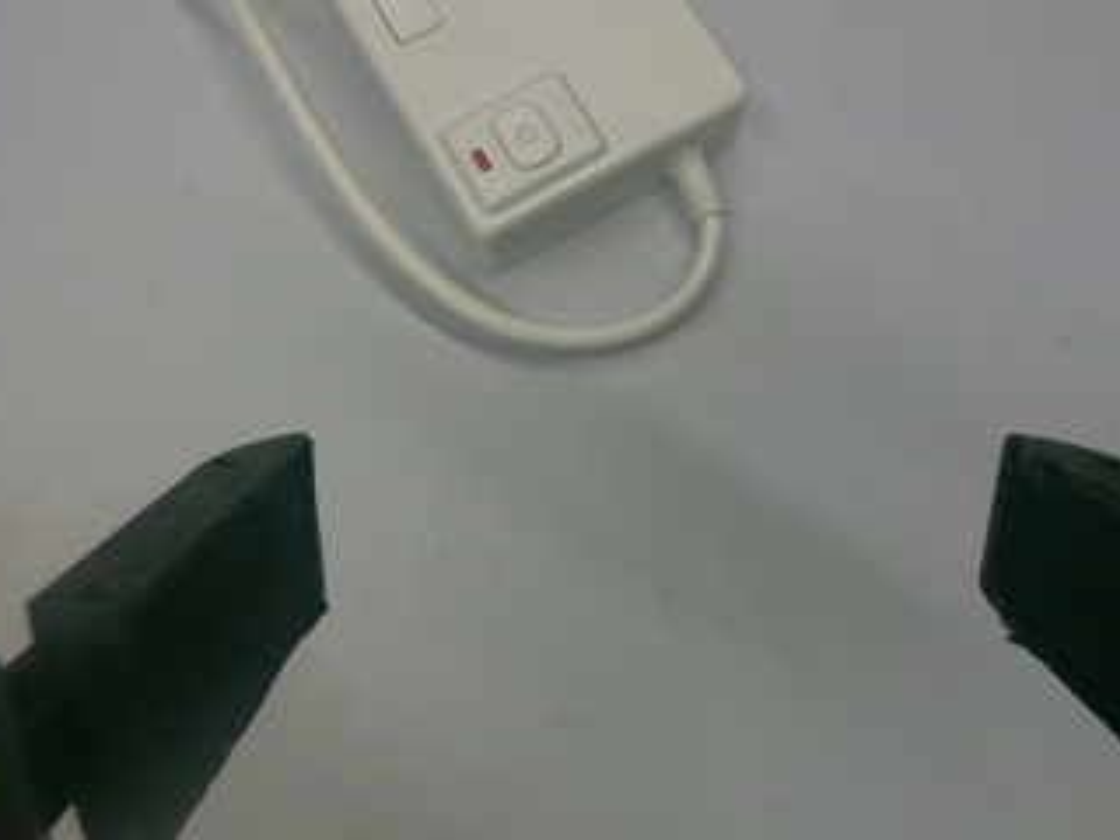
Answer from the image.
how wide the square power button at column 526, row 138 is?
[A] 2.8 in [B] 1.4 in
B
